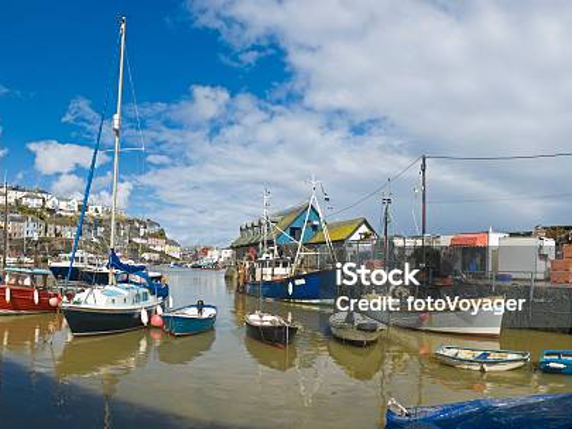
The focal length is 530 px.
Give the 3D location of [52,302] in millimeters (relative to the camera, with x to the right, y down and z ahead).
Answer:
(-15846, 6014, 35069)

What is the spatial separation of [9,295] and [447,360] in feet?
88.4

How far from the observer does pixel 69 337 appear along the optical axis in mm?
27336

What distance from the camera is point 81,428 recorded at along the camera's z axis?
541 inches

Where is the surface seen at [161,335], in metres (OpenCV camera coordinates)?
(-6.89, 6.69, 29.02)

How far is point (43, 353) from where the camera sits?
76.4ft

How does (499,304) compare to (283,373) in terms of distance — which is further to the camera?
(499,304)

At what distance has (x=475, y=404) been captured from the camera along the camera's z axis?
42.0 ft

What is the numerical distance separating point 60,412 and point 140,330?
1488 centimetres

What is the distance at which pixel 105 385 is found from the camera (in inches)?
721

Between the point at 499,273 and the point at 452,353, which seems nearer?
the point at 452,353

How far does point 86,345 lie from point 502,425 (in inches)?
788

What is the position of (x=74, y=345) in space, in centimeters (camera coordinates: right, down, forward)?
(-1043, 644, 2548)

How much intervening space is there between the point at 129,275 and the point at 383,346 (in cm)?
1955

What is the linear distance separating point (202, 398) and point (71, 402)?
162 inches

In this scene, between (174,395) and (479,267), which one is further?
(479,267)

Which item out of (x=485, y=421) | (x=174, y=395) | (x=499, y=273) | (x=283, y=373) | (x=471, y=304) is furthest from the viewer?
(x=499, y=273)

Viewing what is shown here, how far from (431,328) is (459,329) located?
1.64m

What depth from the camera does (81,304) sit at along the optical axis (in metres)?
26.5

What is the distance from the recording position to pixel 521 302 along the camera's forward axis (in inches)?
1310

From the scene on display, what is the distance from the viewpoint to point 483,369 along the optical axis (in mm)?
22165

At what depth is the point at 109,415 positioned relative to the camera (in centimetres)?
1498

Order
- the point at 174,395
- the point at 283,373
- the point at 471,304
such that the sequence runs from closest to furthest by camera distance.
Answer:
the point at 174,395
the point at 283,373
the point at 471,304
